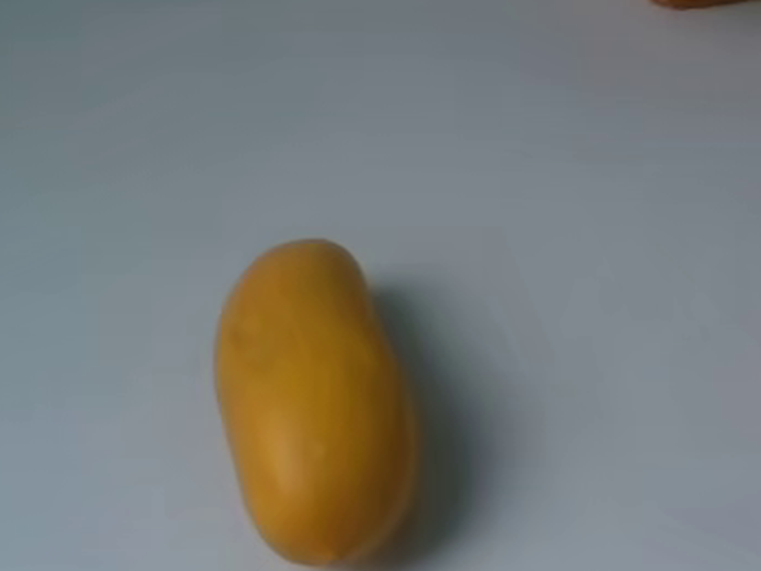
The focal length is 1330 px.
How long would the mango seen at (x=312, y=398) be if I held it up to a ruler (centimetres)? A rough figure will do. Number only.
11

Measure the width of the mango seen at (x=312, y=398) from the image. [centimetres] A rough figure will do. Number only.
6

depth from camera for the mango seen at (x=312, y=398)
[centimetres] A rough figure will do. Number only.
40

